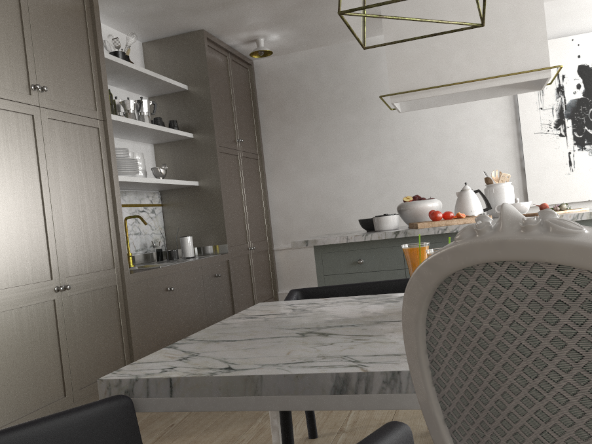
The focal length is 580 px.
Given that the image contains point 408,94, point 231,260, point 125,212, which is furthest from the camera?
point 231,260

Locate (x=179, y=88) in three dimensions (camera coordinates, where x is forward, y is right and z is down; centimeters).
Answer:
(444, -89, -102)

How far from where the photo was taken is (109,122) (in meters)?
3.14

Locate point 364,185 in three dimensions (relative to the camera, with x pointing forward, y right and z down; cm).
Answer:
(518, 61, -32)

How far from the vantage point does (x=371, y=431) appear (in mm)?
2219

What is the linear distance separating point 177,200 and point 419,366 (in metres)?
4.10

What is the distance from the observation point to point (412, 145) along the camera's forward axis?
199 inches

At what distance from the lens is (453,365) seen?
576 mm

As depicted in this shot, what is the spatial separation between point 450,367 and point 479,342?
65 mm

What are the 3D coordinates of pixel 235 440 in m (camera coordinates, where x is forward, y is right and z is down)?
(2.29, -0.24, 0.86)

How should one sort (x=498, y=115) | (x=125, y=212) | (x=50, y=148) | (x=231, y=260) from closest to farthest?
(x=50, y=148) → (x=125, y=212) → (x=231, y=260) → (x=498, y=115)

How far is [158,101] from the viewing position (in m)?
4.58

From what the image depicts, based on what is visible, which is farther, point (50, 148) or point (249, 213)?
point (249, 213)

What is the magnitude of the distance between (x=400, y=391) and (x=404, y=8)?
3027mm

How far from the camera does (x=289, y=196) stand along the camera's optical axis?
539cm

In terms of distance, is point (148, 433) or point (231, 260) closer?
point (148, 433)

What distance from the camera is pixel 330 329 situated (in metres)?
1.32

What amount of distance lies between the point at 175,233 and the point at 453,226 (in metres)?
2.33

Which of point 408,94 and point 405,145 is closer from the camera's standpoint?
point 408,94

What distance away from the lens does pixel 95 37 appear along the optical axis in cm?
313

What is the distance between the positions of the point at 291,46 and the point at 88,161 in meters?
2.69

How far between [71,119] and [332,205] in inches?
111

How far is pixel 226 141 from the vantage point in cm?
472
